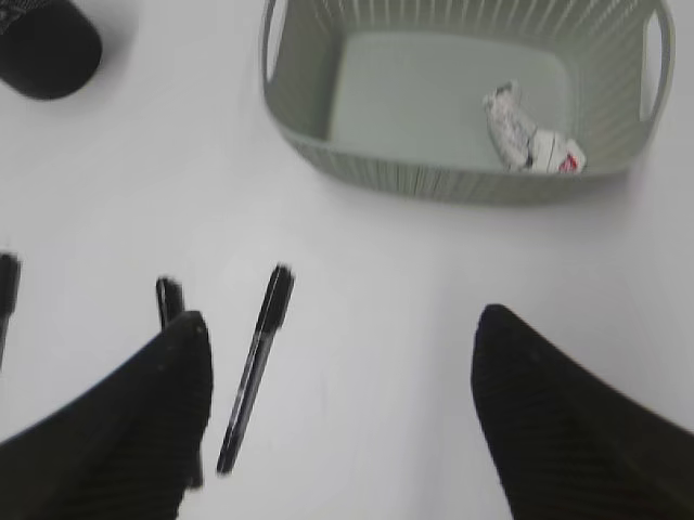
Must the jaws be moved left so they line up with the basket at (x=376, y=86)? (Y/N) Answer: N.
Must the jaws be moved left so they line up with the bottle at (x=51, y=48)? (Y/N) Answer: Y.
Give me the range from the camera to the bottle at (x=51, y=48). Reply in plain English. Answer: The distance between the lens and the bottle at (x=51, y=48) is 35.7 cm.
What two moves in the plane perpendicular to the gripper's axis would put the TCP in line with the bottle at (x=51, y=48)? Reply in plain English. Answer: The alignment correction needed for the bottle at (x=51, y=48) in the gripper's frame is 19.0 cm to the left and 4.2 cm up.
